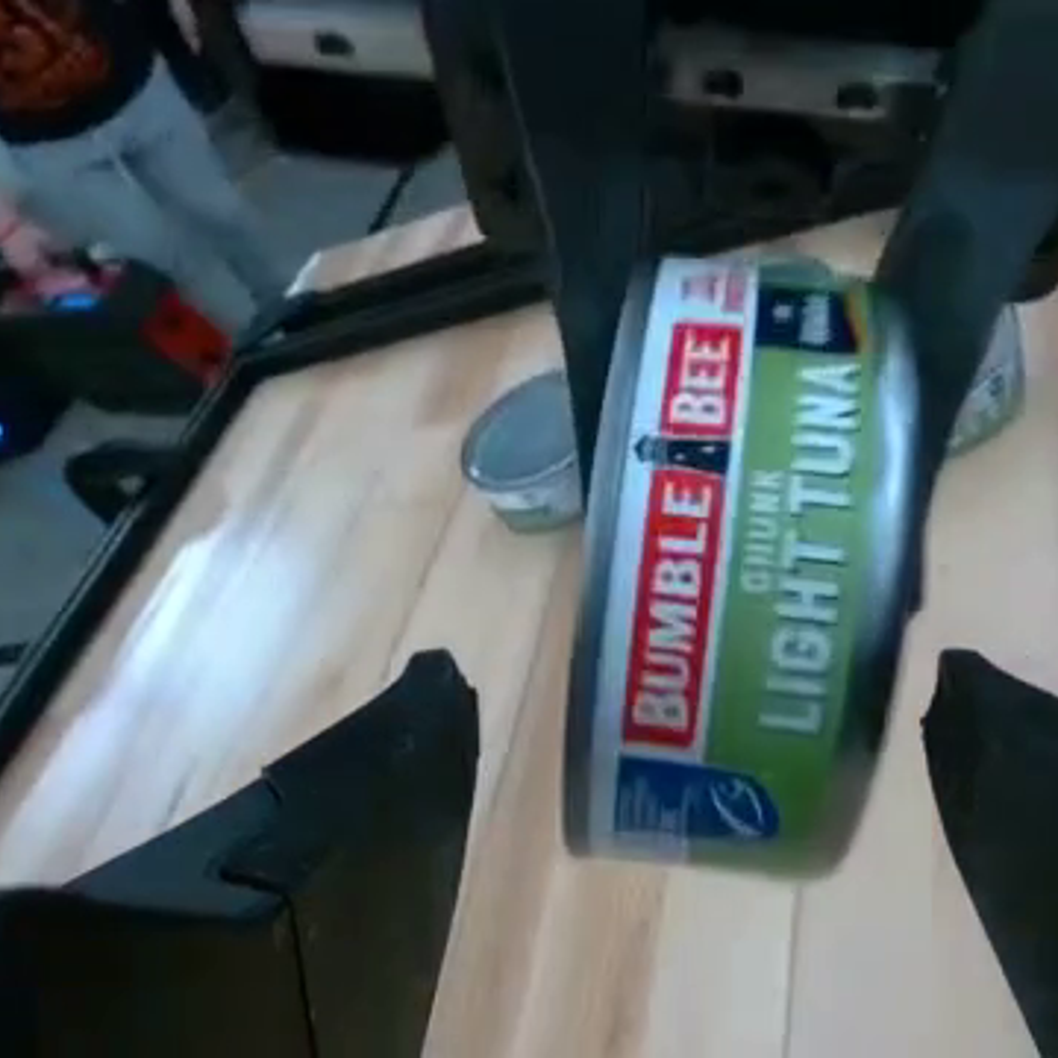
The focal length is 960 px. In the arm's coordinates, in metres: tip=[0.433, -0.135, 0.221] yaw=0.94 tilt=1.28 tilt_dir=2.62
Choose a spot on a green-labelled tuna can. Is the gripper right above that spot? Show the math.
Green-labelled tuna can: pixel (747, 574)
Where the gripper would land: (699, 703)
Offset right in the image ≈ 0.010 m
Offset up in the image ≈ 0.006 m
Image right, in the arm's axes = (cos(yaw), sin(yaw)) = (cos(0.94), sin(0.94)) = (0.590, 0.808)
Image up, in the arm's axes = (-sin(yaw), cos(yaw)) = (-0.808, 0.590)
Move = offset right × image right + offset up × image up = 0.010 × (0.590, 0.808) + 0.006 × (-0.808, 0.590) = (0.001, 0.012) m
Goal = tip + move = (0.433, -0.135) + (0.001, 0.012) = (0.434, -0.123) m
Distance to move = √(0.001² + 0.012²) = 0.012 m
Lined up (within 0.02 m)? 0.012 < 0.02, so yes
